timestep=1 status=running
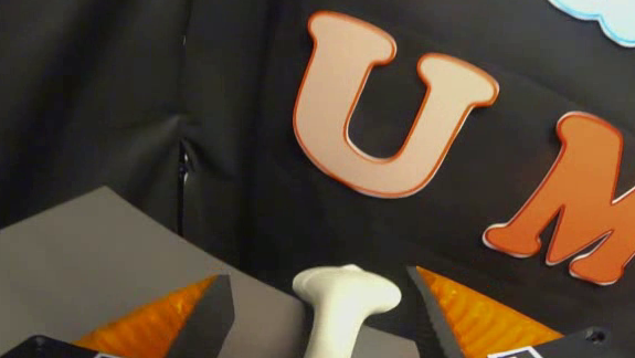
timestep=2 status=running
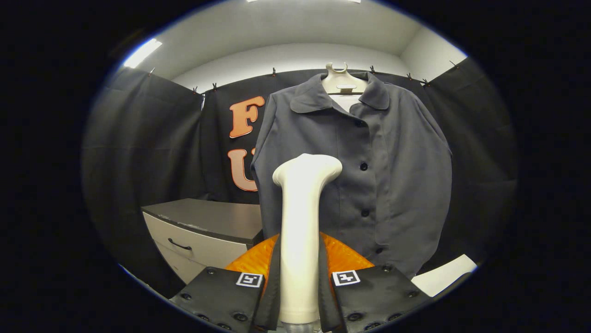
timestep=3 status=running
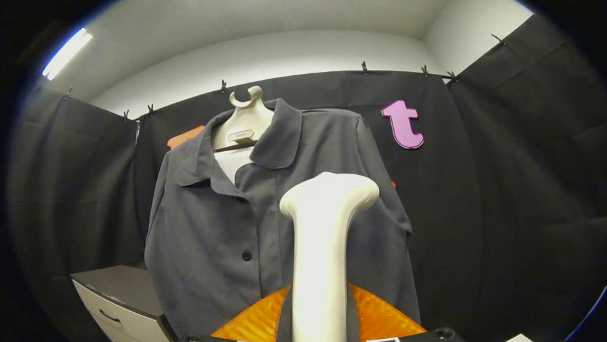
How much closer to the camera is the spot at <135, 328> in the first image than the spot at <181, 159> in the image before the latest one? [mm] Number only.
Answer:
736
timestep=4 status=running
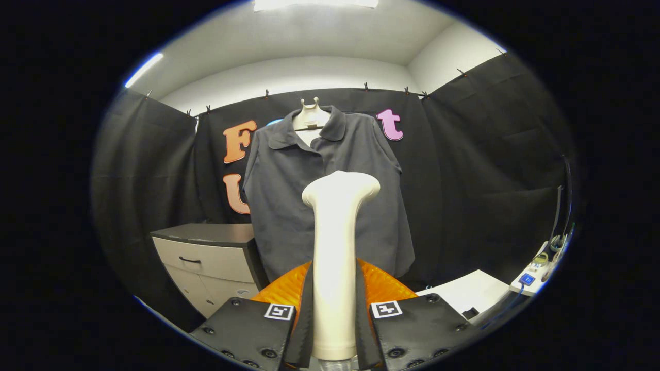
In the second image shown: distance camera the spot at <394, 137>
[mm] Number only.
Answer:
263
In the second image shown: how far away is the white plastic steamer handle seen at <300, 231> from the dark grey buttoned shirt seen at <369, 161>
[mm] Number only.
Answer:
219
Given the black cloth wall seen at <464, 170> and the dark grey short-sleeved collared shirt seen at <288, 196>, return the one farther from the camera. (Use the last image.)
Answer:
black cloth wall
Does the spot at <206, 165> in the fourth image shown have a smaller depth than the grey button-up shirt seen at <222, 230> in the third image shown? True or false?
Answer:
false
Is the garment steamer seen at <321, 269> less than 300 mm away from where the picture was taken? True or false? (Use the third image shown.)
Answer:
true
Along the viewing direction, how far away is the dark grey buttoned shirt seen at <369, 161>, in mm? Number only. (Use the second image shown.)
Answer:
267
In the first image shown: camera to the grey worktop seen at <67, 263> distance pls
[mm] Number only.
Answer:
281
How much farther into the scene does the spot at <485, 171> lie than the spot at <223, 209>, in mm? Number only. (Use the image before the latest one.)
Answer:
494
